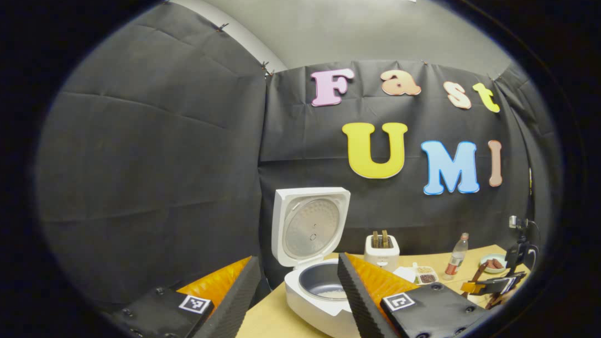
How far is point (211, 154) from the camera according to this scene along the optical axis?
0.759 meters

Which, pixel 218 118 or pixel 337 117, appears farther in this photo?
pixel 337 117

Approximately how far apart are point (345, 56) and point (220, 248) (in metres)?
3.252

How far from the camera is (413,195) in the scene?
2.521ft

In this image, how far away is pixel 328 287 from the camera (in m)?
0.487

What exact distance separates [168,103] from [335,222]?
0.815m

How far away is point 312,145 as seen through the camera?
1004mm

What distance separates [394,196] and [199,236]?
3.158 ft

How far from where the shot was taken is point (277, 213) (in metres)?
0.430

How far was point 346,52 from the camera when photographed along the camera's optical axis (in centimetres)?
222.2

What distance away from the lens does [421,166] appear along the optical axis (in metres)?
0.768

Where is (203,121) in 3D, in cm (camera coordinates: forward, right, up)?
(71.1, -45.1, 26.1)

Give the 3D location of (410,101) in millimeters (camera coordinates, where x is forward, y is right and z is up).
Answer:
(827, 646, 465)

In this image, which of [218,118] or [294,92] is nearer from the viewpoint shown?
[218,118]

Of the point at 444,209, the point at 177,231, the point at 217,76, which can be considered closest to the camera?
the point at 177,231

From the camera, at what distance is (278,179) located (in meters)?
1.037

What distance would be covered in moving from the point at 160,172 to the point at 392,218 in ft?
3.540
